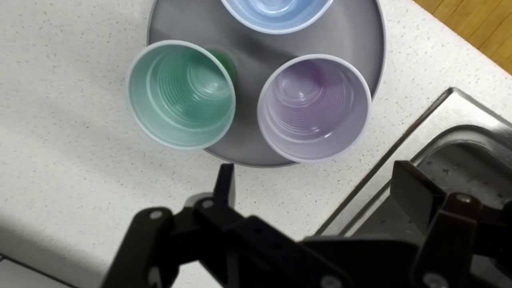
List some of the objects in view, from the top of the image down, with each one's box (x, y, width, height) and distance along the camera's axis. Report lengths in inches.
gray round plate: [147, 0, 239, 167]; 12.6 in
green plastic cup: [126, 40, 110, 110]; 12.9 in
stainless steel sink: [317, 88, 195, 199]; 14.6 in

